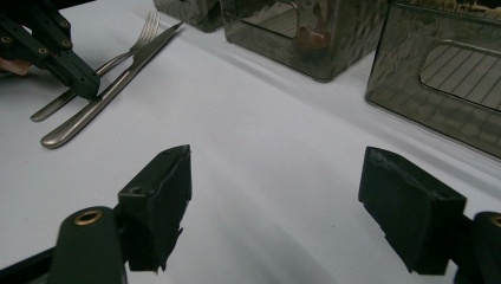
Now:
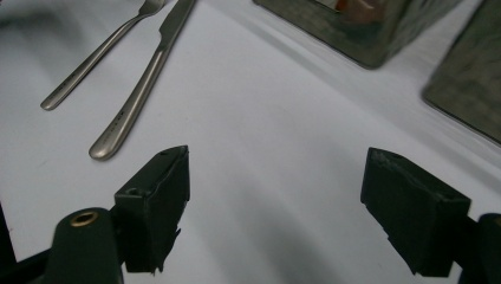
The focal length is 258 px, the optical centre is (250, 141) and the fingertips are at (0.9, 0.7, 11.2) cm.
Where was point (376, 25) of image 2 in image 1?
[324, 48]
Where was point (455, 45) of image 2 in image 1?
[377, 52]
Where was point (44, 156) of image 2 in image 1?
[25, 158]
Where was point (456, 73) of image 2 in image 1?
[385, 74]
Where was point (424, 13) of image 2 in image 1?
[360, 37]
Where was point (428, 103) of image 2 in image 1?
[371, 104]
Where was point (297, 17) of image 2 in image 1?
[262, 48]
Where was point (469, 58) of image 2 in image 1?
[390, 60]
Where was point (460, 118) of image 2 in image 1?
[398, 112]
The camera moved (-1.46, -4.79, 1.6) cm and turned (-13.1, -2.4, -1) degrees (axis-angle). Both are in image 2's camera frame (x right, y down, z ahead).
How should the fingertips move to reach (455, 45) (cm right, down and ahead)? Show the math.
In image 1: (377, 52)
Lens distortion: small
Without the rotation = (377, 52) rotated by (13.1, 2.4, 1) degrees = (409, -21)
Parallax in y = -21 - 45 = -66 px
Pixels from centre = -21 - 141 = -162 px
Depth = (focal length * move down - pixels from centre * move ahead) / parallax = (258 * (-4.79) - (-162) * 1.6) / (-66) = (-1235.82 - (-259.2)) / (-66) = -976.62 / (-66) = 14.8 cm
Right of the camera: about 11.9 cm
Down from the camera: about -5.6 cm
From the fingertips = (right, down, depth) - fingertips = (11.9, -5.6, 14.8) - (0.9, 0.7, 11.2) = (11.0, -6.3, 3.6) cm
Would the fingertips close on that exact spot? no
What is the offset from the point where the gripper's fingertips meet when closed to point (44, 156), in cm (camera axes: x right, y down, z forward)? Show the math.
In image 1: (25, 158)
Lens distortion: small
Without the rotation = (25, 158) rotated by (13.1, 2.4, 1) degrees = (41, 95)
Parallax in y = 95 - 156 = -61 px
Pixels from centre = 95 - 141 = -46 px
Depth = (focal length * move down - pixels from centre * move ahead) / parallax = (258 * (-4.79) - (-46) * 1.6) / (-61) = (-1235.82 - (-73.6)) / (-61) = -1162.22 / (-61) = 19.1 cm
Right of the camera: about -15.4 cm
Down from the camera: about 1.1 cm
From the fingertips = (right, down, depth) - fingertips = (-15.4, 1.1, 19.1) - (0.9, 0.7, 11.2) = (-16.3, 0.4, 7.9) cm
Would the fingertips close on that exact spot? no
